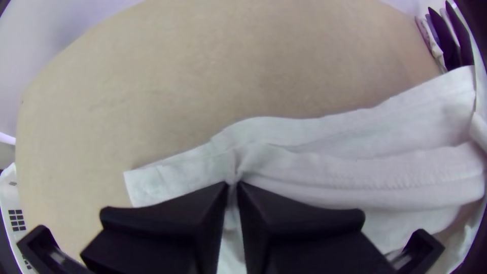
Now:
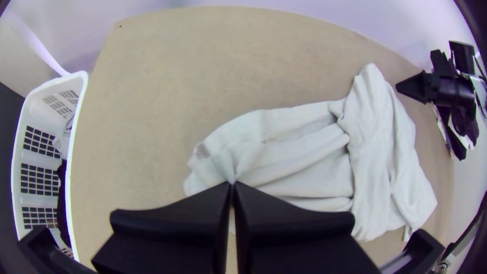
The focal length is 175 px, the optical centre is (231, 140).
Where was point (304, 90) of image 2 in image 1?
[206, 145]
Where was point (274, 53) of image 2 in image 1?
[144, 81]
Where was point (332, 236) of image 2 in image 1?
on the gripper
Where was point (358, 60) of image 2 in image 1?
[329, 23]
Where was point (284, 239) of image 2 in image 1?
on the gripper
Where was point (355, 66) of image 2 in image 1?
[325, 38]
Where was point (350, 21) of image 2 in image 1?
out of view
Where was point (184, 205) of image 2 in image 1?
on the gripper
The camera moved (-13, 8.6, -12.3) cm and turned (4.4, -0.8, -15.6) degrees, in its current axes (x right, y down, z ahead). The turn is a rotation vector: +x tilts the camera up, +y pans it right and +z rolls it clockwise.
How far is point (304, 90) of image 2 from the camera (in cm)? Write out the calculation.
Match in image 1: (206, 145)
Lens distortion: too large to triangulate
Depth by eye: about 24.6 cm
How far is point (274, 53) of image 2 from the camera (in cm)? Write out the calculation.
Match in image 1: (144, 81)
Lens distortion: too large to triangulate
Depth by eye: about 26.0 cm
